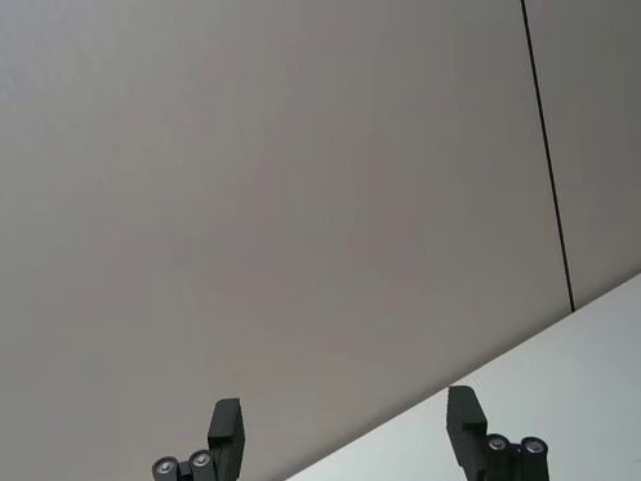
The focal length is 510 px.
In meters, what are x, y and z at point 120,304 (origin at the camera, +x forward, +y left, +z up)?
(0.357, 0.142, -0.046)

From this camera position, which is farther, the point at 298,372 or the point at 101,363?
the point at 298,372

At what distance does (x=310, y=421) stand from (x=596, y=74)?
0.461 m

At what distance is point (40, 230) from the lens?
327 mm

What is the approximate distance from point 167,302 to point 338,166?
0.564ft

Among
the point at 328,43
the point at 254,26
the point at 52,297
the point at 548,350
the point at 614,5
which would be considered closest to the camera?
the point at 52,297

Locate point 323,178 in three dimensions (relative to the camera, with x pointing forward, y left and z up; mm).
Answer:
(413, -2, 50)

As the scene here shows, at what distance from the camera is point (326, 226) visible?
0.422 m

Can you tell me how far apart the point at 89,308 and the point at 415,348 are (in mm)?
294

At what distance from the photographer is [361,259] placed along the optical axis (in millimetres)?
443

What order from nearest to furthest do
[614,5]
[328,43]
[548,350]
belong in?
[328,43], [548,350], [614,5]

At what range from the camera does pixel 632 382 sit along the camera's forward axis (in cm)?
37.6

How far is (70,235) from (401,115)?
0.911ft

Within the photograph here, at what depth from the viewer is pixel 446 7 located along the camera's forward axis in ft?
1.447

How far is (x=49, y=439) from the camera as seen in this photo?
0.350 m

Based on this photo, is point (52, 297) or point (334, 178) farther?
point (334, 178)

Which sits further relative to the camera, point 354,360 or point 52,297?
point 354,360

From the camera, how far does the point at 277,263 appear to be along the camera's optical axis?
408 millimetres

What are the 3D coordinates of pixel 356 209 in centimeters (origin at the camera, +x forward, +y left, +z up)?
(43.2, -3.0, 2.6)

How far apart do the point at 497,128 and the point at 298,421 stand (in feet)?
1.081

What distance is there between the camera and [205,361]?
15.48 inches

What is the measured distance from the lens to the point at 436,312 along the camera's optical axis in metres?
0.493

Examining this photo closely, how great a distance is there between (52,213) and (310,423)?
0.272 meters
